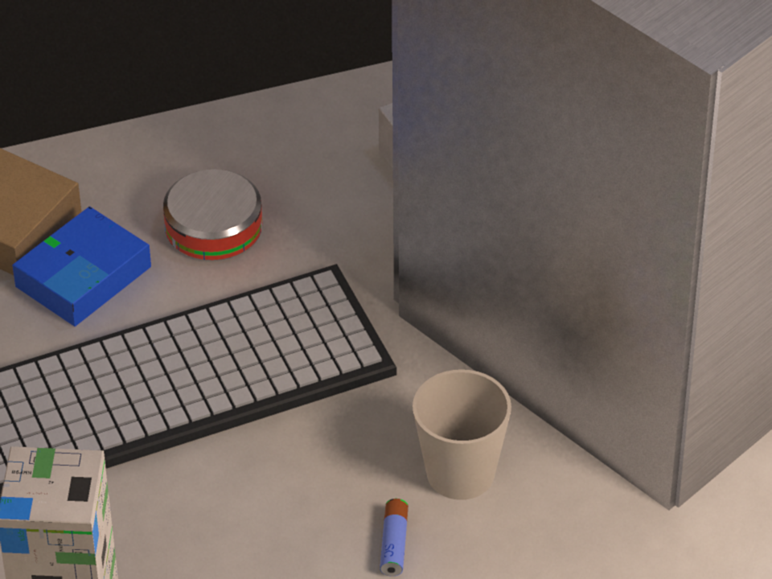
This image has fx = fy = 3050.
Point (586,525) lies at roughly 2.43 meters from the camera.
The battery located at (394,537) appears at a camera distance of 2.40 meters.
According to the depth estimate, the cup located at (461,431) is 2.47 meters from the camera.
